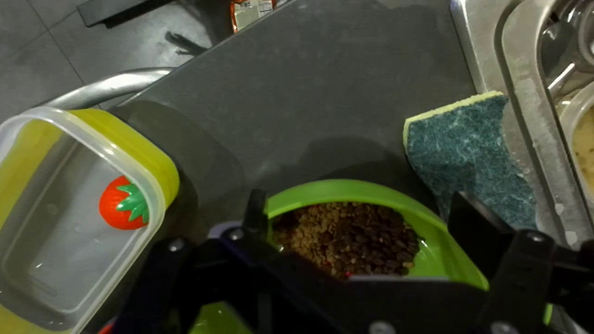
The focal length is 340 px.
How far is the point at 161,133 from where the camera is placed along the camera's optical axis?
0.27 meters

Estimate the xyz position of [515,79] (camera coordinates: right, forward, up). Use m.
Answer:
(0.156, 0.244, 0.063)

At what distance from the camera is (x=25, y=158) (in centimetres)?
24.7

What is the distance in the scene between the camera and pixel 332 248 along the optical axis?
0.27m

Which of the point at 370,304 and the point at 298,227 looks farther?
the point at 298,227

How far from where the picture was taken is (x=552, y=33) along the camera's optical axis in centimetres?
31.2

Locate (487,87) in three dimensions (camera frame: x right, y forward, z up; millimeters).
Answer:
(136, 243, 57)

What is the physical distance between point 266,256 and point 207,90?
0.19 meters

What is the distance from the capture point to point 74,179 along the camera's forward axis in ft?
0.95

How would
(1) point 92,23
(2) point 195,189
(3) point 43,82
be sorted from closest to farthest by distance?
(2) point 195,189
(1) point 92,23
(3) point 43,82

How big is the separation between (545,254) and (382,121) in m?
0.17

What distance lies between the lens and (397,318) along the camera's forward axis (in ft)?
0.25

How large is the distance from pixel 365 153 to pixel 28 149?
0.24 metres

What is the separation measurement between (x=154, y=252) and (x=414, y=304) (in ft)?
0.25

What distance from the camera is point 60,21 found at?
109.0 cm

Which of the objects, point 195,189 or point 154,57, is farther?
point 154,57

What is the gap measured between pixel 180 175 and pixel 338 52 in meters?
0.16

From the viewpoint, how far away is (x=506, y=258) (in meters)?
0.10

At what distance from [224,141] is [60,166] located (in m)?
0.14

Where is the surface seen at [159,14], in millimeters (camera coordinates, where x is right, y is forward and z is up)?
(-433, 1069, 479)

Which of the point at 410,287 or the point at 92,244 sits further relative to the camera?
the point at 92,244

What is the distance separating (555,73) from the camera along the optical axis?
1.190 feet

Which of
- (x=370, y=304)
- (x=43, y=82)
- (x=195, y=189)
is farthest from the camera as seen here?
(x=43, y=82)
